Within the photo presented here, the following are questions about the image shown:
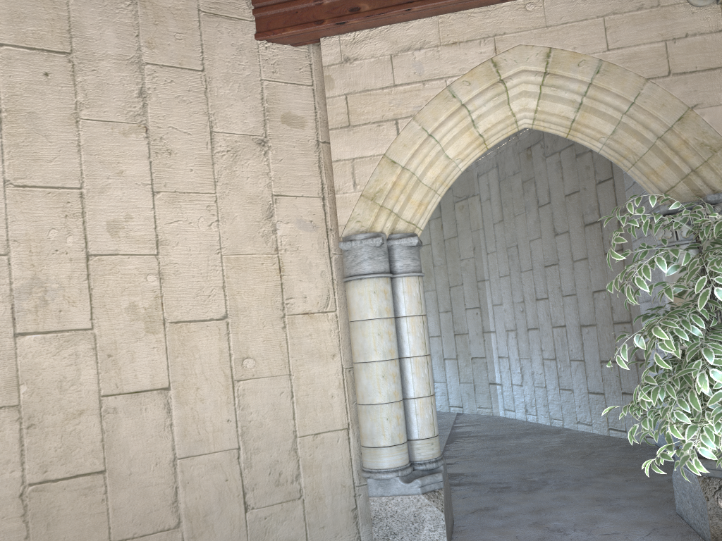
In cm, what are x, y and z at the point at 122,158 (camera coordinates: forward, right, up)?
(311, -119, 71)

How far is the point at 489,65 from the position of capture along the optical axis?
11.2 ft

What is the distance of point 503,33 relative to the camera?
3.41 m

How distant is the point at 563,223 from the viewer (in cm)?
654

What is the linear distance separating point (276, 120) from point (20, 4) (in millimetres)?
1334

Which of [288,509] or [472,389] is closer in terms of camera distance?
[288,509]

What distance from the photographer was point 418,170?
3536mm

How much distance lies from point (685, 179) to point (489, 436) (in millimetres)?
4033

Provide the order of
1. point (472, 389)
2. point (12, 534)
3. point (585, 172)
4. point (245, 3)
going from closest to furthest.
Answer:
point (12, 534)
point (245, 3)
point (585, 172)
point (472, 389)

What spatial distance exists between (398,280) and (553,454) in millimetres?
2885

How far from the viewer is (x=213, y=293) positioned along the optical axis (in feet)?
10.8

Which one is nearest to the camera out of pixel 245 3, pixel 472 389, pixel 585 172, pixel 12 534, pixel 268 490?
pixel 12 534

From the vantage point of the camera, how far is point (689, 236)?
3269mm

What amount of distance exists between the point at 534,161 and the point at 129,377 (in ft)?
17.5

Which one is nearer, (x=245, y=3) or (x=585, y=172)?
(x=245, y=3)

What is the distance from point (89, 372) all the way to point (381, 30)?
241 centimetres

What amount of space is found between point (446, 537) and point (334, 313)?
1361 millimetres

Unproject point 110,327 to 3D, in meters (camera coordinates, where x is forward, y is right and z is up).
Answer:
(3.00, -1.21, -0.14)

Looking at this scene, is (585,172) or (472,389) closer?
(585,172)

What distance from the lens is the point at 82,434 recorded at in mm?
2896

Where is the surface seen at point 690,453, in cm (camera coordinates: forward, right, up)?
(208, 110, -51)

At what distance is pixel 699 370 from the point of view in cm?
193

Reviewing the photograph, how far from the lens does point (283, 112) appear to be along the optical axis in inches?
142
